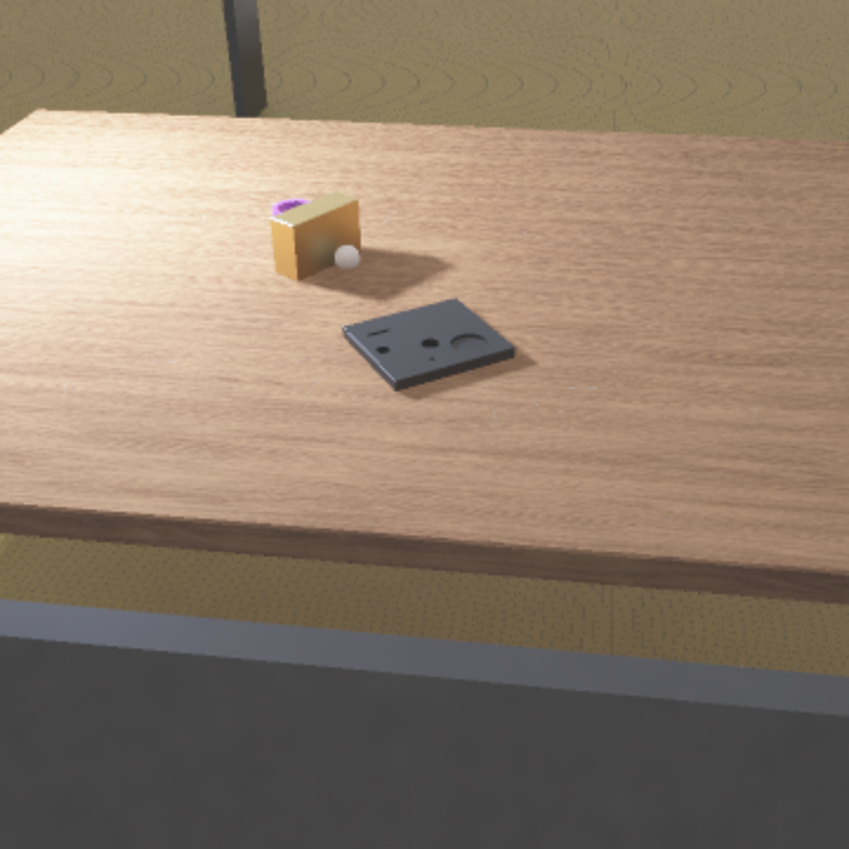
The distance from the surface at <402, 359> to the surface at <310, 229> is 0.21 m.
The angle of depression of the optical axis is 34 deg.
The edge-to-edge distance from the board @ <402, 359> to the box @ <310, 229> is 0.12 m.
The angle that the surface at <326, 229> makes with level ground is 90 deg.
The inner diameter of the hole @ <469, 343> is 0.03 m.
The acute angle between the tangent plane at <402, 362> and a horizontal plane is 0 deg.
